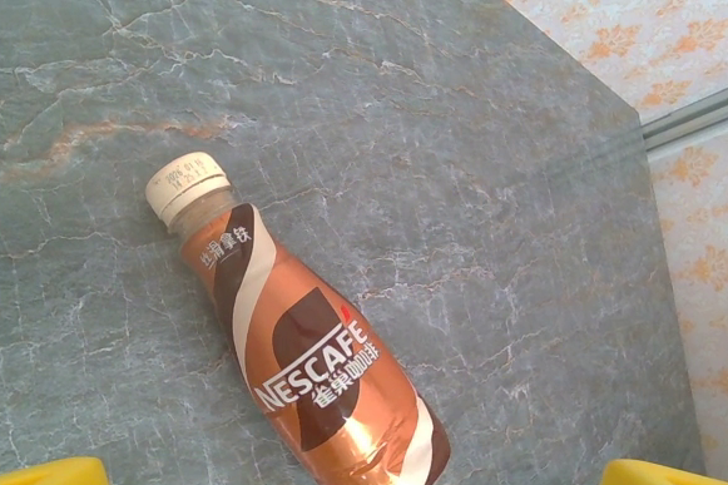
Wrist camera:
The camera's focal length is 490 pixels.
Tearing strips off a print of this image starting at its bottom, which of the cream cap at 192,176 or the brown Nescafe bottle at 325,380 is torn away first?
A) the cream cap
B) the brown Nescafe bottle
-> B) the brown Nescafe bottle
If the picture were rotated 270 degrees clockwise, would the brown Nescafe bottle at 325,380 appear above or below the cream cap at 192,176?
A) below
B) above
-> B) above
If this photo is mirrored horizontally, which side of the cream cap at 192,176 will the brown Nescafe bottle at 325,380 be on, right or left?
A) left
B) right
-> A) left
If y counts upward from the bottom of the image, does max(y of the cream cap at 192,176, y of the brown Nescafe bottle at 325,380) equal the y of the cream cap at 192,176?
A) yes
B) no
-> A) yes
